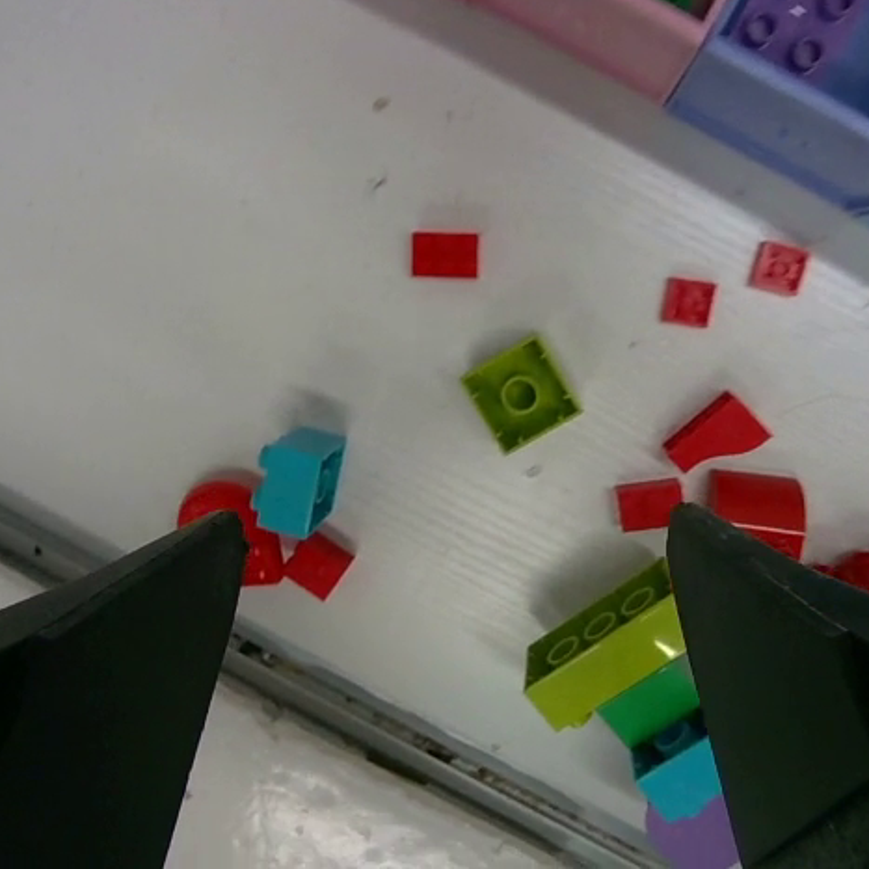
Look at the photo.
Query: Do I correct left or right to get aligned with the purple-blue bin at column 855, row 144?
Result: Right
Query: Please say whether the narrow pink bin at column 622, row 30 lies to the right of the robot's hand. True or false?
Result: True
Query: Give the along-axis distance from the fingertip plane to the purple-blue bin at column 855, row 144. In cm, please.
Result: Approx. 9.3 cm
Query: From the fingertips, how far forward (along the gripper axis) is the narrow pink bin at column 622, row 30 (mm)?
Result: Approx. 128 mm
